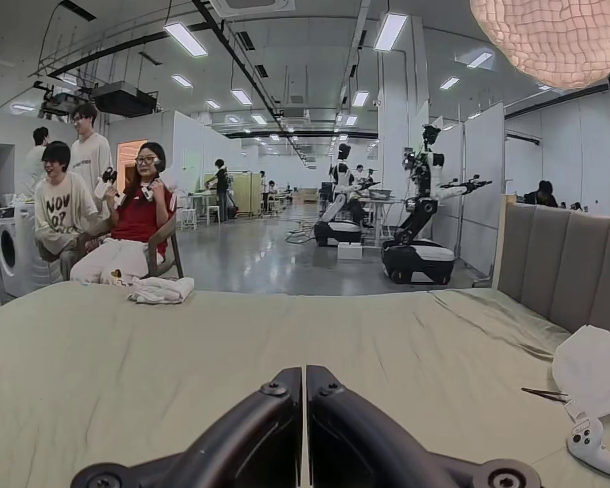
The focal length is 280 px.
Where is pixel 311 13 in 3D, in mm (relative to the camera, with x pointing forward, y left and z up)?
(5029, -119, 5243)

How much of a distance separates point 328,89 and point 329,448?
27.660 ft

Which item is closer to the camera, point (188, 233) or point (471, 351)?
point (471, 351)

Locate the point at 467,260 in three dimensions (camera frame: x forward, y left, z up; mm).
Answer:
(2997, -1933, -194)

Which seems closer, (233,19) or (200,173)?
(233,19)

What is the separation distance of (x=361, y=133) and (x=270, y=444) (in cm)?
767.5

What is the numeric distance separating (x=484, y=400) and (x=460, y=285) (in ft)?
7.616

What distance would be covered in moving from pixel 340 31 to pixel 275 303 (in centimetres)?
699.4

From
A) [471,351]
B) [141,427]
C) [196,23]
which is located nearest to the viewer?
[141,427]

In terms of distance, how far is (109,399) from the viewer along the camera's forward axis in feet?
1.298

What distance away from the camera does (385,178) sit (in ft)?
18.984

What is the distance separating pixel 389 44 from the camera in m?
3.859

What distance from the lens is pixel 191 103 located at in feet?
22.941

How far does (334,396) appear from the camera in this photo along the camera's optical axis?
0.076 meters

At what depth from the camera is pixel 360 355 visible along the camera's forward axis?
608mm

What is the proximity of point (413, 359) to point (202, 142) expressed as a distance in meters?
7.509

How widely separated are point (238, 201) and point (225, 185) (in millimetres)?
561

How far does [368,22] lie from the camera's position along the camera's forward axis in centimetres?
510.7

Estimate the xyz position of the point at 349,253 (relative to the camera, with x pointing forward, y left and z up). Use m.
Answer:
(3.475, -0.559, -0.114)

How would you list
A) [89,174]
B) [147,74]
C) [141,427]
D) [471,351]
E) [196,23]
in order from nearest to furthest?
[141,427] → [471,351] → [89,174] → [196,23] → [147,74]

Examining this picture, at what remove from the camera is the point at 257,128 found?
7.512 m

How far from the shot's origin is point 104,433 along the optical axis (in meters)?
0.314
